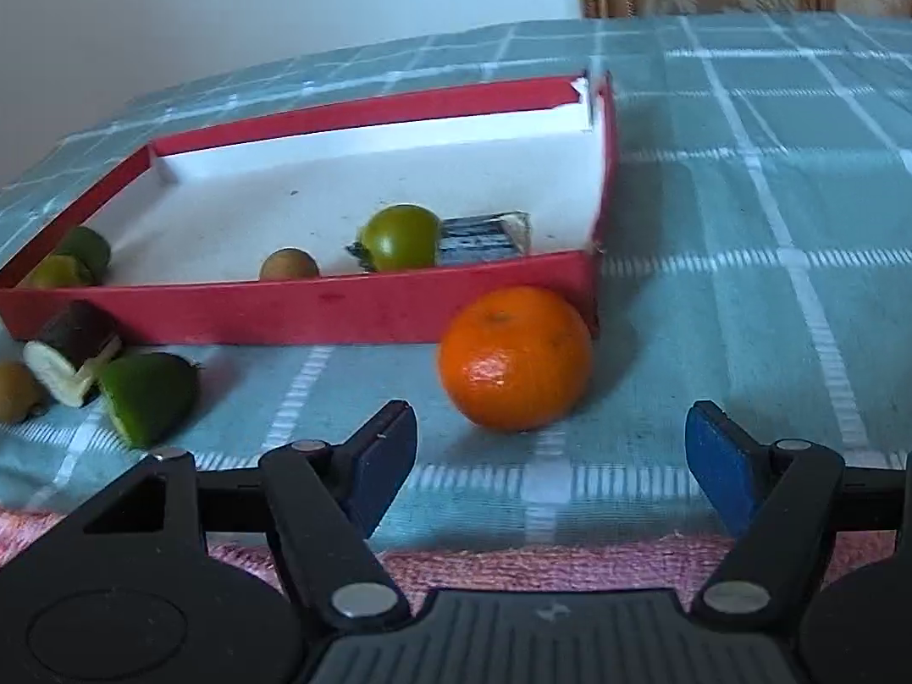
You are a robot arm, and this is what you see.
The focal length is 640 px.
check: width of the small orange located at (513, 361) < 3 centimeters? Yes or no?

no

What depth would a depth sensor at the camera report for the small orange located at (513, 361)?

roughly 17.0 centimeters

